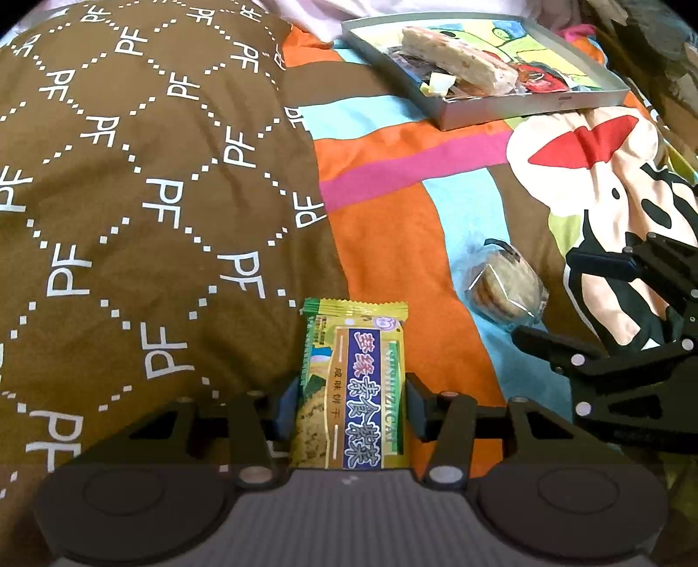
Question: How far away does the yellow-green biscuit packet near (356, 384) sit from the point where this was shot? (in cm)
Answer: About 13.3 centimeters

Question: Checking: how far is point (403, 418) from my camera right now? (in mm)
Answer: About 126 millimeters

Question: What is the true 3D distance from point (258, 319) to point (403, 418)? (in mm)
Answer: About 92 millimeters

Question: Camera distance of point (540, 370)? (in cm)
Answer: About 17.5 centimeters

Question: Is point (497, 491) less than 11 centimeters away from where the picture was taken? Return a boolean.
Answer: True

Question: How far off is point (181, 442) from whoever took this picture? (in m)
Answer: About 0.067 meters

